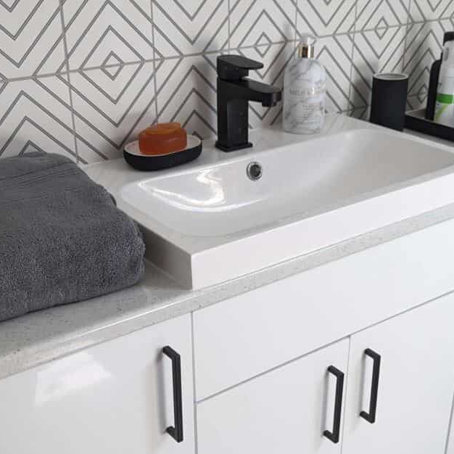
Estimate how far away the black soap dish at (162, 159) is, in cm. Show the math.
Edge pixels: (123, 158), (202, 149)
Actual span ≈ 15.0 cm
Span in the image = √((202 − 123)² + (158 − 149)²) = 80 px
Focal length ≈ 800 px
Depth = focal length × actual span / span in the image = 800 × 15.0 / 80 = 150.0 cm
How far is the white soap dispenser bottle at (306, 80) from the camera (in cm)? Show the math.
Edge pixels: (306, 38), (301, 134)
Actual span ≈ 20.7 cm
Span in the image = √((306 − 301)² + (134 − 38)²) = 96 px
Depth = focal length × actual span / span in the image = 800 × 20.7 / 96 = 172.5 cm
